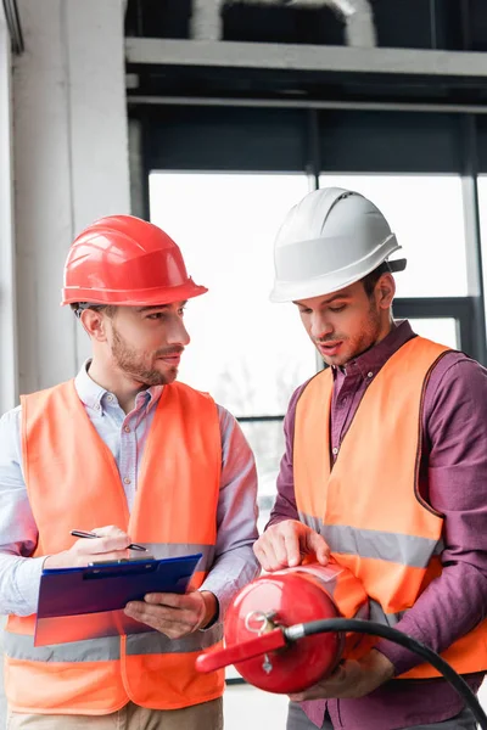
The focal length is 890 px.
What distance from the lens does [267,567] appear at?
1679 millimetres

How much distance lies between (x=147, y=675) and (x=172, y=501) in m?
0.37

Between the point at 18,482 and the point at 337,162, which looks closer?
the point at 18,482

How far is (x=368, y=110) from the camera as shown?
472 centimetres

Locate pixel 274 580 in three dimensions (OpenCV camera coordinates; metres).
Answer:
(0.05, 0.34, 1.41)

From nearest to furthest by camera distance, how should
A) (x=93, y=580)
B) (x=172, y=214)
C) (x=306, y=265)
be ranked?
(x=93, y=580), (x=306, y=265), (x=172, y=214)

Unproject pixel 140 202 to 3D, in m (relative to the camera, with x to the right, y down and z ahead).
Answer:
(-0.51, -0.81, 4.41)

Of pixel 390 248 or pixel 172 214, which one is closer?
pixel 390 248

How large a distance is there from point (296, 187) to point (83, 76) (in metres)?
1.25

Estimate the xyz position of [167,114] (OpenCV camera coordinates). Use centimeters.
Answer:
(-39, -127, 451)

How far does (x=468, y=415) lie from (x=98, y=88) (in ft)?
9.66

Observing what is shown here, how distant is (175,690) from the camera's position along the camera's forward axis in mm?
1884

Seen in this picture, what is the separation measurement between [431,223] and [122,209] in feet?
5.83

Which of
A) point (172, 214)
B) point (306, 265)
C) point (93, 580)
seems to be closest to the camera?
point (93, 580)

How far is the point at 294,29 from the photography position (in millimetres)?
4535

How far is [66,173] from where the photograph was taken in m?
3.93

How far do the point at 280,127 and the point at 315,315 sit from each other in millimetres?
3035

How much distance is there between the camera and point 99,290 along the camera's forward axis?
2010 mm

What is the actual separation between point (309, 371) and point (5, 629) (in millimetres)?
2832

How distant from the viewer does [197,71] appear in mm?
4336

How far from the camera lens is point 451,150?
4.81 metres

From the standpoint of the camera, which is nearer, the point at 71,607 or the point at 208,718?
the point at 71,607

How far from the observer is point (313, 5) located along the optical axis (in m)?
4.54
